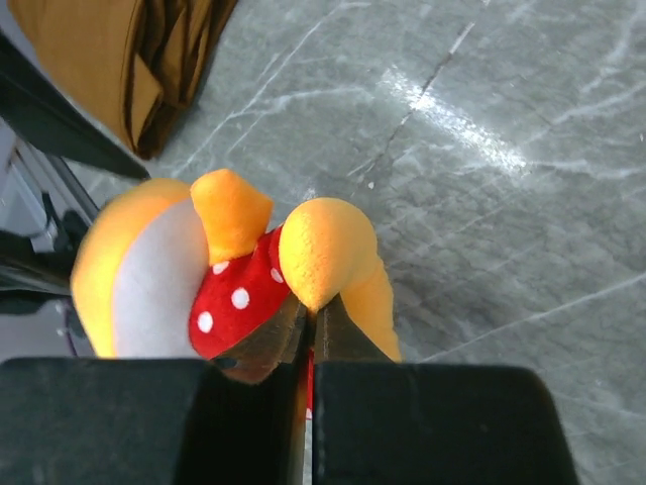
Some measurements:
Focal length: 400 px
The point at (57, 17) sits 44.0cm from the camera.
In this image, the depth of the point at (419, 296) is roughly 30.0cm.
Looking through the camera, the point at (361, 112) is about 32.3cm away.
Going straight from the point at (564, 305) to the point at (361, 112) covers 20.4cm.
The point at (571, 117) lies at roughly 24.8cm from the camera.
